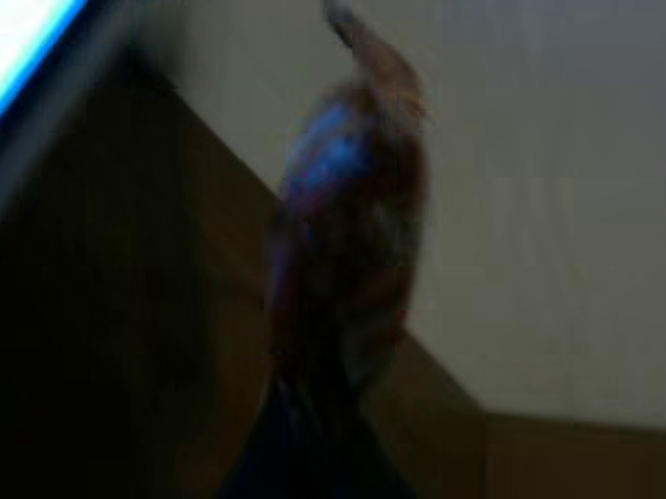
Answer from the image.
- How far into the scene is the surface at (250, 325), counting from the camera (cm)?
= 25.8
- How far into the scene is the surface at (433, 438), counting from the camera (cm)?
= 48.0
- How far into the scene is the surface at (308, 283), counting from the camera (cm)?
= 7.5
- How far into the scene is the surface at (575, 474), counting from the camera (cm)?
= 58.0
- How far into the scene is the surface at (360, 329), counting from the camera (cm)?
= 7.8
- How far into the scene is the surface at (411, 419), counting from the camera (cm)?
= 43.9
